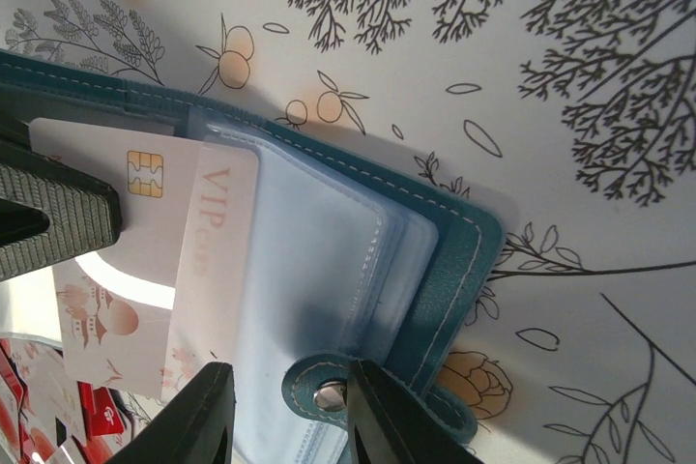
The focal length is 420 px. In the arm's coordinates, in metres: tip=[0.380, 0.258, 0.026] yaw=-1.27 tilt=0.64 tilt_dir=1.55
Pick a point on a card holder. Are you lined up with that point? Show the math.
Card holder: pixel (0, 72)
Going straight down, the gripper lands at: (302, 378)
Error right in the picture ≈ -0.081 m
Error up in the picture ≈ 0.072 m
Picture right, in the arm's axes = (cos(yaw), sin(yaw)) = (cos(-1.27), sin(-1.27)) = (0.296, -0.955)
Picture up, in the arm's axes = (-sin(yaw), cos(yaw)) = (0.955, 0.296)
Move = error right × picture right + error up × picture up = -0.081 × (0.296, -0.955) + 0.072 × (0.955, 0.296) = (0.045, 0.099) m
Goal = tip + move = (0.380, 0.258) + (0.045, 0.099) = (0.425, 0.357) m
Length of the move = √(0.045² + 0.099²) = 0.109 m
Lined up (within 0.02 m)? 0.109 ≥ 0.02, so no
